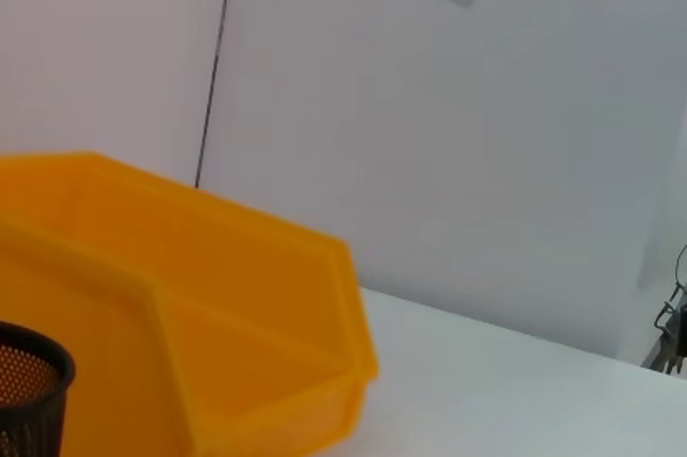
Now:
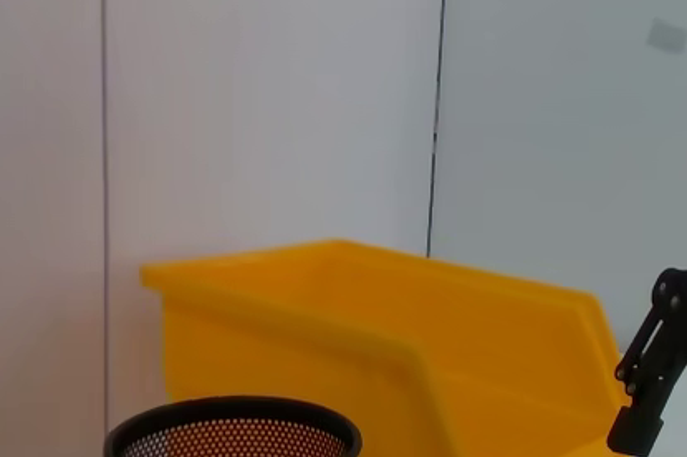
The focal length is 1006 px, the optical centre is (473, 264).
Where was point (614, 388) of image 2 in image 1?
[353, 332]
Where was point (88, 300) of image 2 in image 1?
out of view
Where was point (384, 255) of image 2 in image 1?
[139, 177]
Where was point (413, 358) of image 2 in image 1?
[145, 291]
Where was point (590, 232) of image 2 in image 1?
[364, 172]
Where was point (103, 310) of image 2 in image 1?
out of view
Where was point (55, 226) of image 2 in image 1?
out of view
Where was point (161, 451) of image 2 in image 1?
out of view
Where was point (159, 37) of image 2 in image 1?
out of view
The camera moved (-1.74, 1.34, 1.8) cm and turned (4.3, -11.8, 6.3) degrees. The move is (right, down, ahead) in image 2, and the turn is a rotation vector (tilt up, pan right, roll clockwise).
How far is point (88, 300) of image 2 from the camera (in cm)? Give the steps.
In image 1: out of view, so can't triangulate
Estimated depth ≈ 52.7 cm
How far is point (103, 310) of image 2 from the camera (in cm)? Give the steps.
In image 1: out of view, so can't triangulate
Estimated depth ≈ 53.9 cm
